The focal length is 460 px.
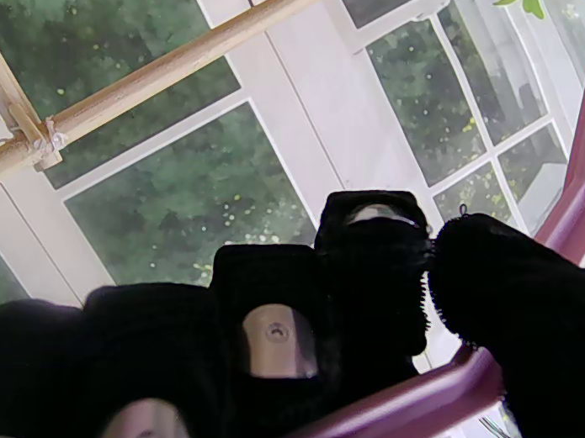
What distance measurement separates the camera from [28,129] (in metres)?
0.218

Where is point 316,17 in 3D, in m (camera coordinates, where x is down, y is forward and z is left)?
(-0.215, 0.490, -0.025)

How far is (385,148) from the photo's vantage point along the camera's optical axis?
0.543m

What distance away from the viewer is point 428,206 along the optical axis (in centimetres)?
57.1

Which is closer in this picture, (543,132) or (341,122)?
(341,122)

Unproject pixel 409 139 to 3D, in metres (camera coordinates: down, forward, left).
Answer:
(-0.093, 0.548, -0.136)

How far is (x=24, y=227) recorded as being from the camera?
463 mm

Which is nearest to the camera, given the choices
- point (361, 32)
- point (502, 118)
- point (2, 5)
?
point (2, 5)

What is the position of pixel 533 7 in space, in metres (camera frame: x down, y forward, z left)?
(-0.249, 0.554, -0.282)

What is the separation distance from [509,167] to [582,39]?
0.177m

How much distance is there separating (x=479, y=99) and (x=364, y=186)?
0.570 ft

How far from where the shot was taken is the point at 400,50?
1.716 feet

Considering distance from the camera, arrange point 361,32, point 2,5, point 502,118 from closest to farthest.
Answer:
1. point 2,5
2. point 361,32
3. point 502,118

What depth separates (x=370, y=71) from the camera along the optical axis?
1.703 ft

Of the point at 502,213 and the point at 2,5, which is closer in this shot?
the point at 2,5

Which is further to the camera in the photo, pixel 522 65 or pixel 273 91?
pixel 522 65

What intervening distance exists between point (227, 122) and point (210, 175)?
6.0cm

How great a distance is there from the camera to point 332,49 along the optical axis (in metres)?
0.503

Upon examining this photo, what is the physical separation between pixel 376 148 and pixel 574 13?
0.294 m

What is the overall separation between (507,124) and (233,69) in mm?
340

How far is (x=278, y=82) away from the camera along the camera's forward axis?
1.625ft

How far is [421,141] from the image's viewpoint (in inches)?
21.73

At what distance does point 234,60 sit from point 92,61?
0.141m
